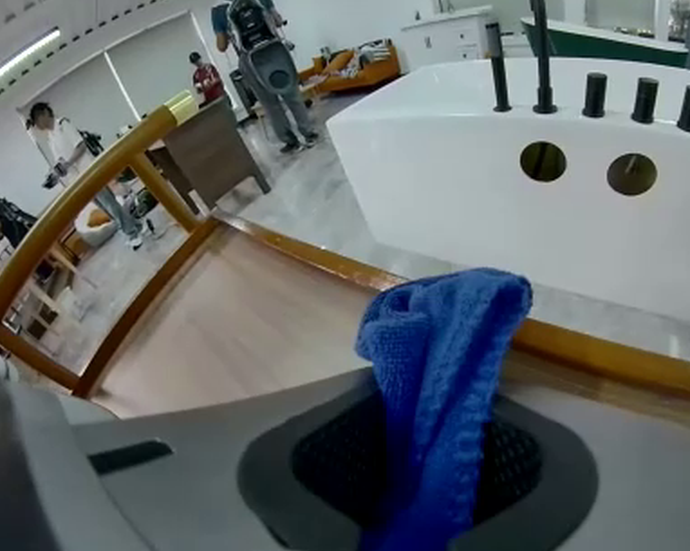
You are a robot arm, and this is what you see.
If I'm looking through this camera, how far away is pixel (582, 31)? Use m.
about 0.939 m

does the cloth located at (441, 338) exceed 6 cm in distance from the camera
yes

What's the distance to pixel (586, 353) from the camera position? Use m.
about 0.078 m

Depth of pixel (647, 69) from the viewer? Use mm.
about 395 mm

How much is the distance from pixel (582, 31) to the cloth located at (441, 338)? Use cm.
about 238.9 cm

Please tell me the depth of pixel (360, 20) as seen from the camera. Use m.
about 2.971 m

